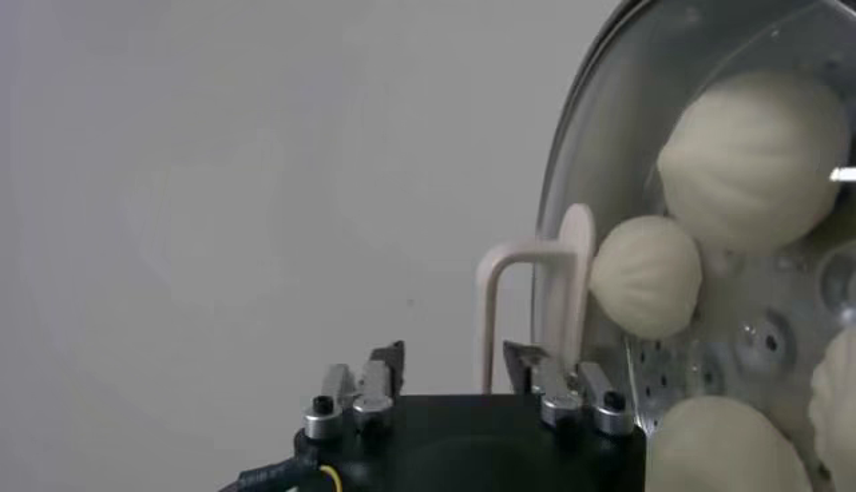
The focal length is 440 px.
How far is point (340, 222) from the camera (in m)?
0.528
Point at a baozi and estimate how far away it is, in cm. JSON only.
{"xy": [756, 159], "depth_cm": 17.4}
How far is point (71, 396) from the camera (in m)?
0.555
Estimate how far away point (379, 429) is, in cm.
15.2
